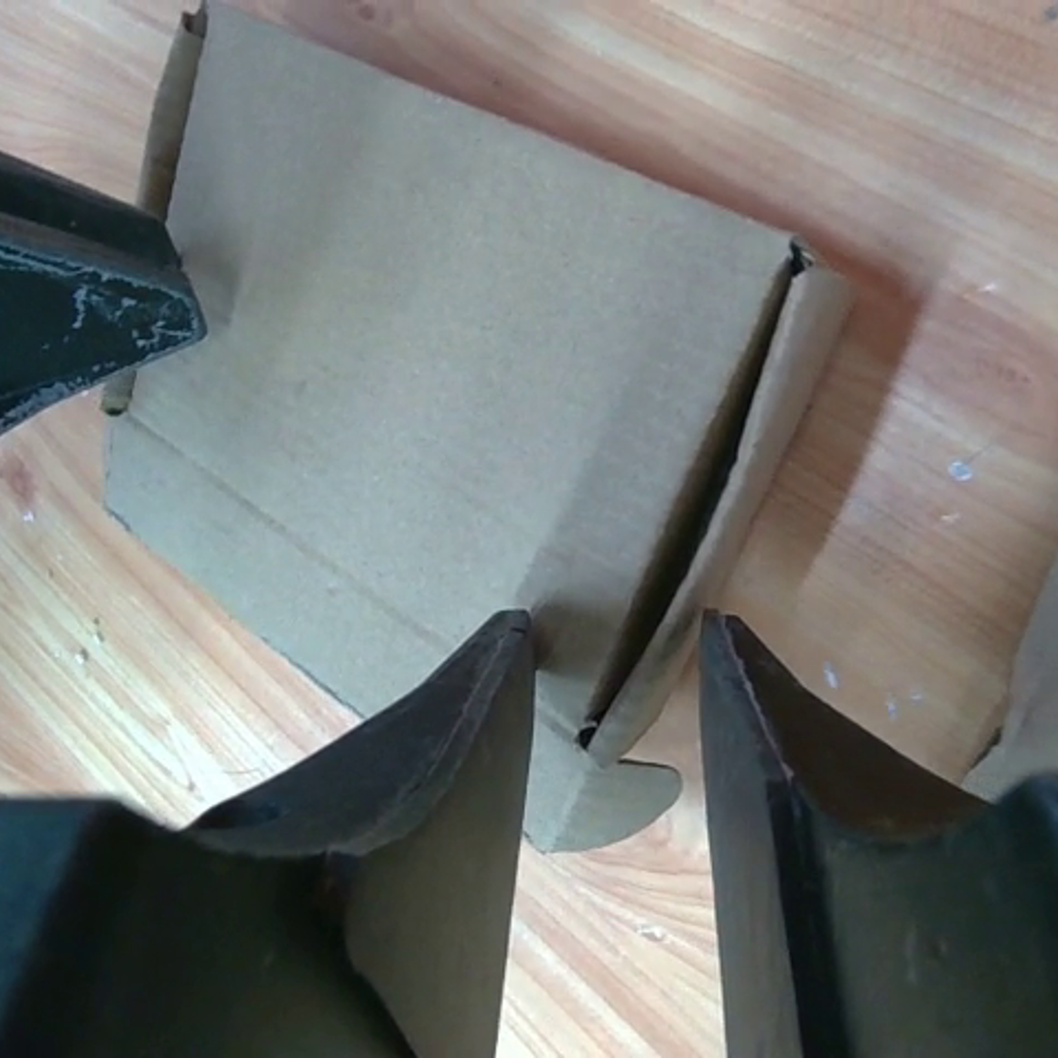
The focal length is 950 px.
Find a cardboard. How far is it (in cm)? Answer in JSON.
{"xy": [463, 430], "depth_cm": 15.3}
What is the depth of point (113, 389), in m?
0.189
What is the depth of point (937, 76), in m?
0.138
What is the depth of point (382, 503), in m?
0.162
